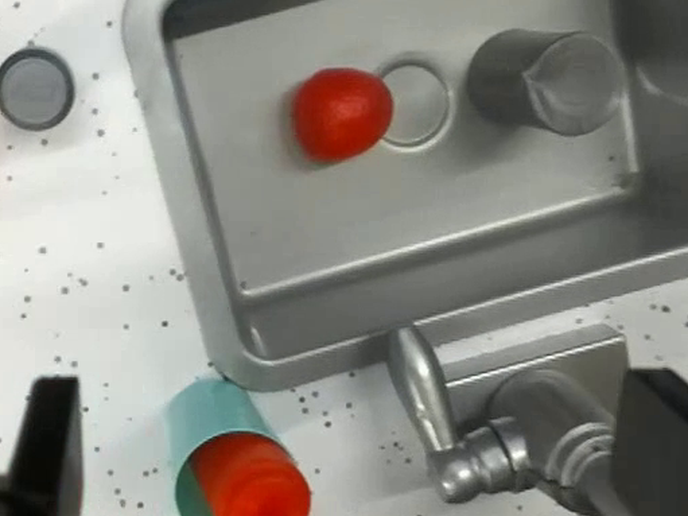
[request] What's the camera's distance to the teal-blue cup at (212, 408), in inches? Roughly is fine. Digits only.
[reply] 15
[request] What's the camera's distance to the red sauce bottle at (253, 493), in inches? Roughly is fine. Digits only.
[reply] 13
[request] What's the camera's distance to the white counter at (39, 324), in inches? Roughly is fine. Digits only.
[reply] 16
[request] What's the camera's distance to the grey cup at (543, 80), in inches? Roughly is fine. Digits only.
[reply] 17
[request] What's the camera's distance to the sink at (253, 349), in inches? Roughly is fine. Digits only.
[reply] 17
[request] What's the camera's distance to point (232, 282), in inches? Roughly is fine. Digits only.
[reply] 17
